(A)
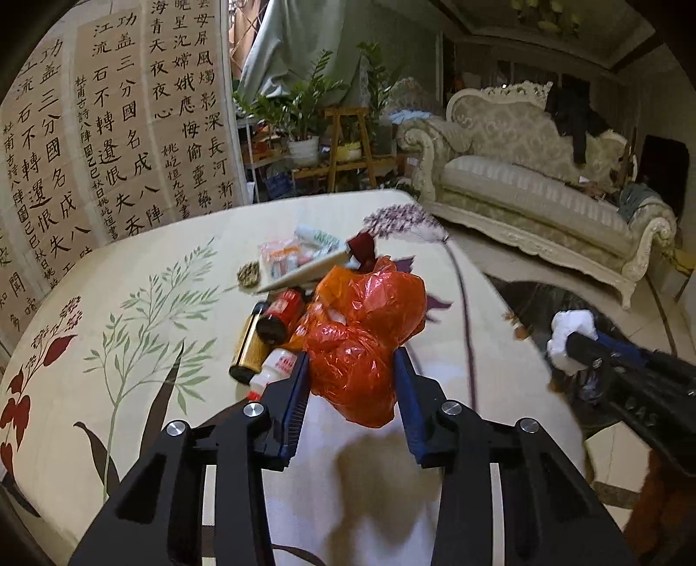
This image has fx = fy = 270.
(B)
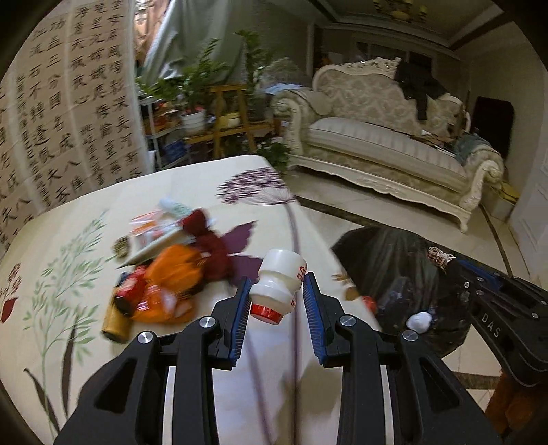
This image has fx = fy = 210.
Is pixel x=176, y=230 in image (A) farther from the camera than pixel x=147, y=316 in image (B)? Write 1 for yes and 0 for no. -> 1
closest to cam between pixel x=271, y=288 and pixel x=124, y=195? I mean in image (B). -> Pixel x=271, y=288.
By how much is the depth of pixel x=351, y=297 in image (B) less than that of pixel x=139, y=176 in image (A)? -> 0.460 metres.
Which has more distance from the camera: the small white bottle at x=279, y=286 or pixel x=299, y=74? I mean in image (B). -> Pixel x=299, y=74.
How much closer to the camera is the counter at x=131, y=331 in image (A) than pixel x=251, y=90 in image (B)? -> 0.840 metres.
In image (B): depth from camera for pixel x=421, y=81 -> 1.204 metres.
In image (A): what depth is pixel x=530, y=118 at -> 1.312 metres.
